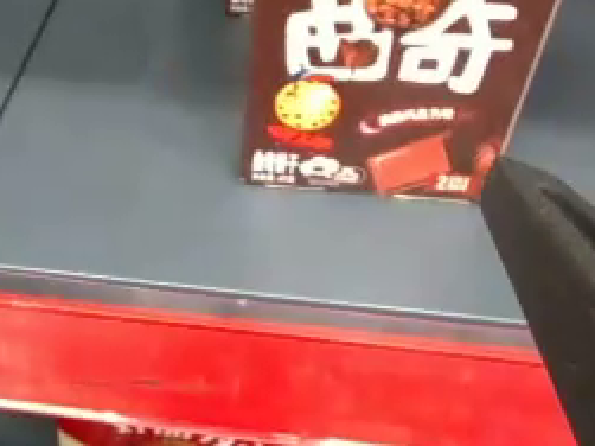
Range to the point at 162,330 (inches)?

9.7

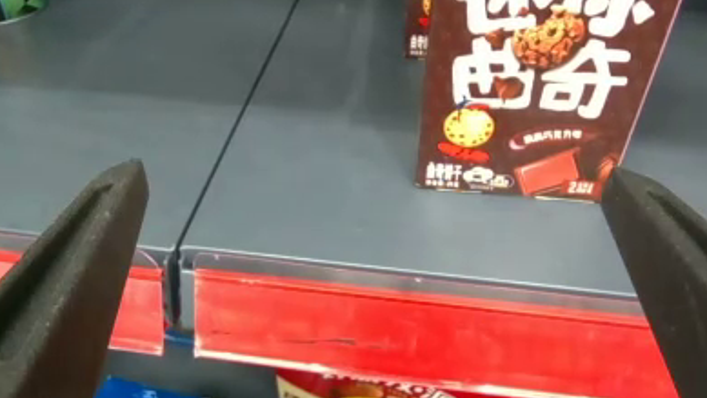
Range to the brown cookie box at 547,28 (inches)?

9.1

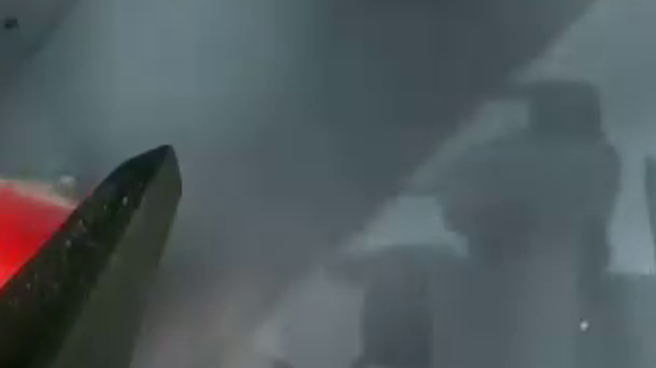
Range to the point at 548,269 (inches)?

7.4

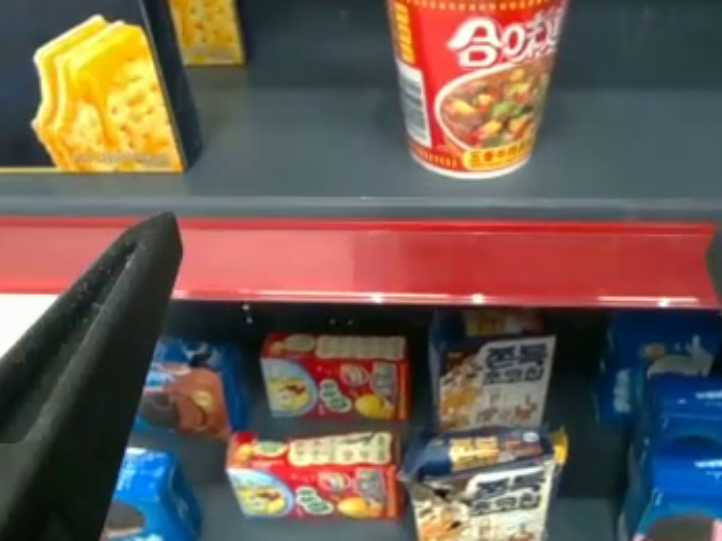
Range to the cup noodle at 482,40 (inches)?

11.2

